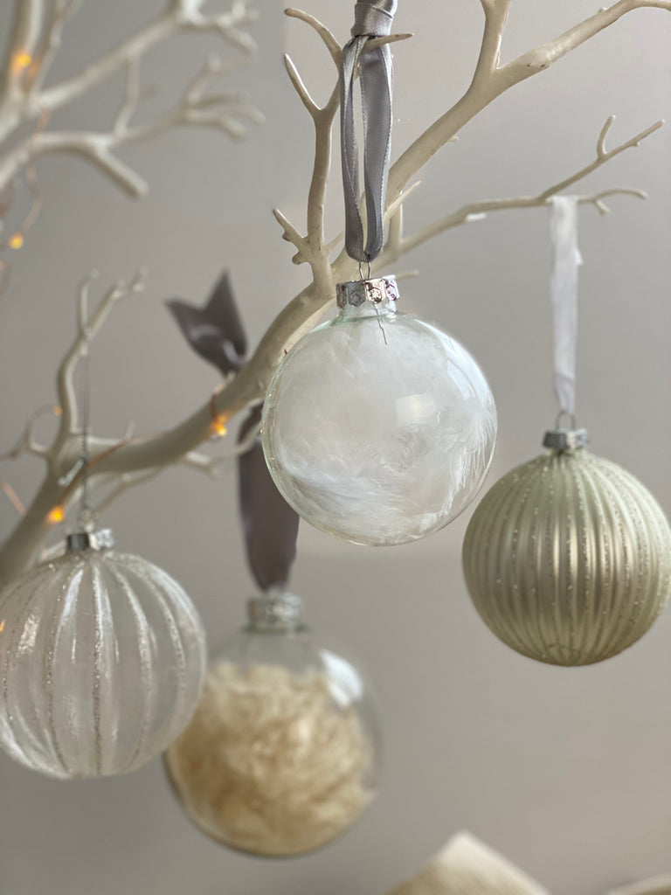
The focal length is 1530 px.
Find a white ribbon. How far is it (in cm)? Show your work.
Pixel: (564, 296)
Edges: (564, 196), (564, 412)
Size in the image = 412 - 196 = 216 px
Physical size: about 9.0 cm
Depth = focal length * physical size / size in the image = 1530 * 9.0 / 216 = 63.8 cm
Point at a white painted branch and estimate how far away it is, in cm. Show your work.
Pixel: (516, 201)
Edges: (377, 263), (661, 123)
Size in the image = sqrt((661 - 377)^2 + (263 - 123)^2) = 317 px
Physical size: about 12.7 cm
Depth = focal length * physical size / size in the image = 1530 * 12.7 / 317 = 61.3 cm
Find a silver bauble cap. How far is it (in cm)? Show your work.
Pixel: (367, 291)
Edges: (335, 295), (397, 287)
Size in the image = sqrt((397 - 335)^2 + (295 - 287)^2) = 63 px
Physical size: about 2.0 cm
Depth = focal length * physical size / size in the image = 1530 * 2.0 / 63 = 48.6 cm
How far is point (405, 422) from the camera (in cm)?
45.8
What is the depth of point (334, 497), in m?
0.467
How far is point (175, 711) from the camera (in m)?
0.622
